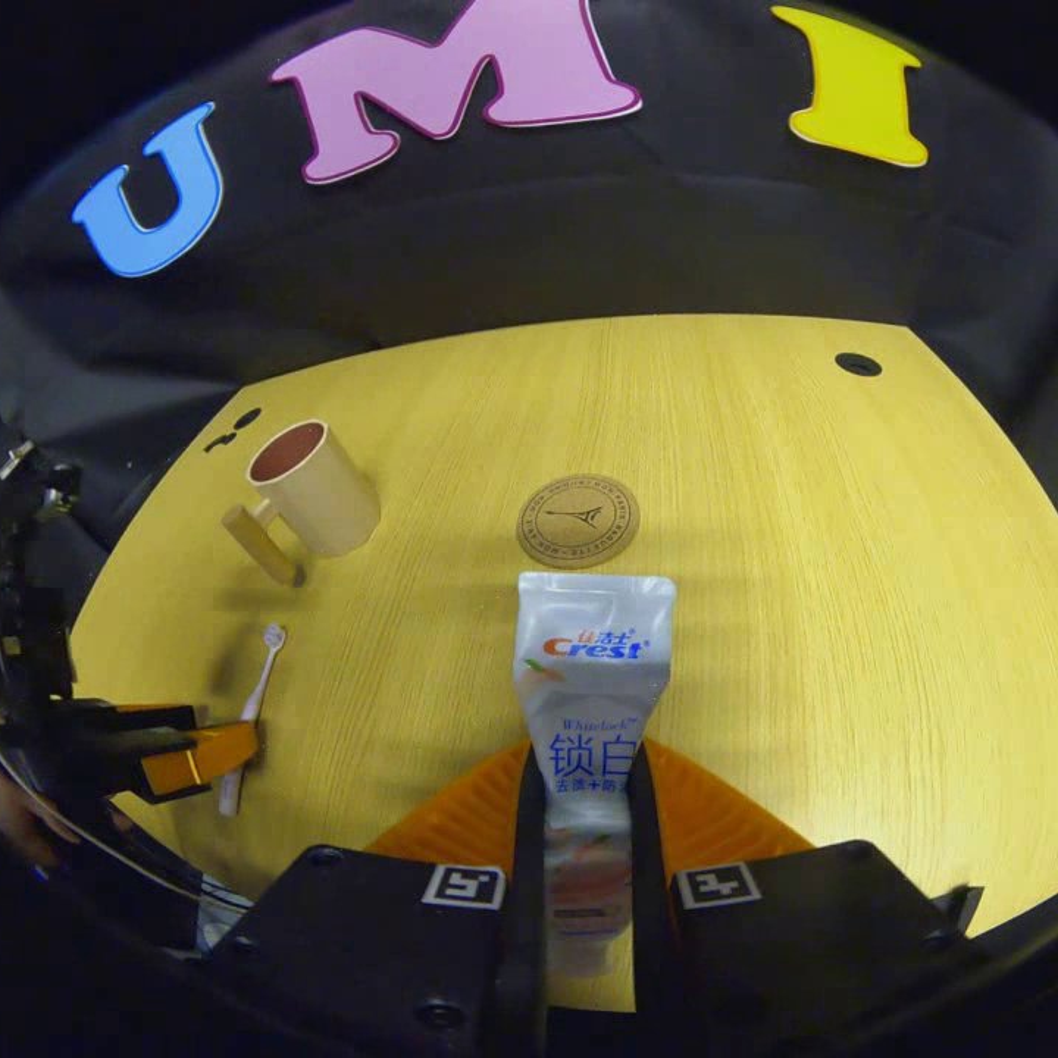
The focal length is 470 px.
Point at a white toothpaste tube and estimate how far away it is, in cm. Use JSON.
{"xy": [592, 661], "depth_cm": 10.0}
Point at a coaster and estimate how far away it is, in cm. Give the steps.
Location: (578, 520)
Endpoints: (519, 521), (638, 521)
Span in the image = 638 − 519 = 119 px
True span ≈ 9.3 cm
Depth = focal length × true span ÷ span in the image = 470 × 9.3 ÷ 119 = 36.7 cm
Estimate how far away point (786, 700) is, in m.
0.238
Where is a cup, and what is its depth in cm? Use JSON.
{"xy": [313, 490], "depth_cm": 32.1}
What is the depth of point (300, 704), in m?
0.284
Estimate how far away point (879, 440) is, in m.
0.358
